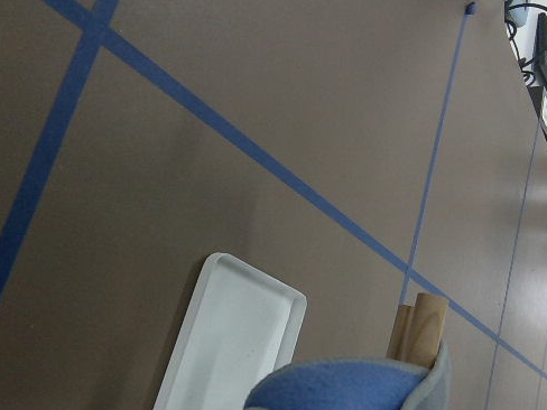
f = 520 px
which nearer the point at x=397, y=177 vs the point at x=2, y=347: the point at x=2, y=347
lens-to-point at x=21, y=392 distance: 22.5 centimeters
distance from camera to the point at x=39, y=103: 22.8 centimeters
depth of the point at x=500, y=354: 85.6 centimeters
